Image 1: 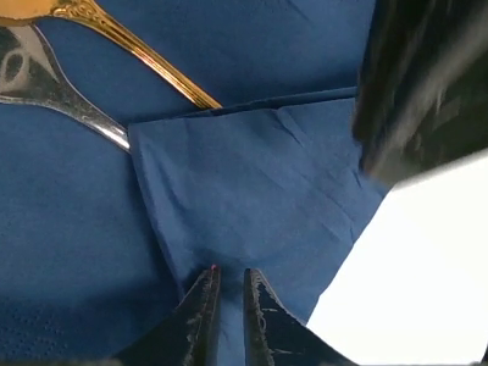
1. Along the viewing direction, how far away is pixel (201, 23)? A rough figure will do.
approximately 14 cm
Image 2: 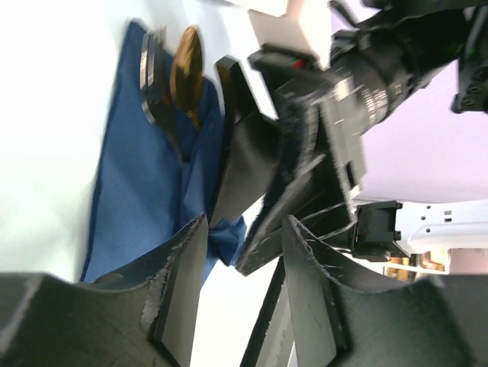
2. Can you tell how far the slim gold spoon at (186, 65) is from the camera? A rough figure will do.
approximately 19 cm
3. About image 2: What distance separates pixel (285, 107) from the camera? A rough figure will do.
approximately 14 cm
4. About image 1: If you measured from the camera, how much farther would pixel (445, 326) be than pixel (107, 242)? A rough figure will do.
approximately 9 cm
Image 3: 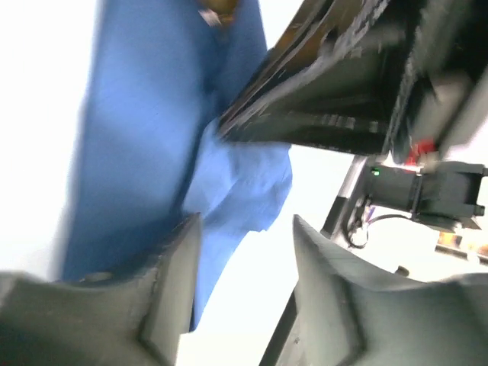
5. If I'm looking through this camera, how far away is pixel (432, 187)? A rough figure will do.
approximately 38 cm
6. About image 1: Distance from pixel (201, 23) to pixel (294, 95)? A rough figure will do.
approximately 4 cm
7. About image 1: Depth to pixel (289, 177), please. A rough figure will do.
approximately 16 cm
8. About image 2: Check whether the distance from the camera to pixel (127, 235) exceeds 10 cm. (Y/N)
Y
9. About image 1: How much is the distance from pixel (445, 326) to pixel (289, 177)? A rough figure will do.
approximately 13 cm
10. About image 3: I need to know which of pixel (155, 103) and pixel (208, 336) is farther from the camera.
pixel (208, 336)
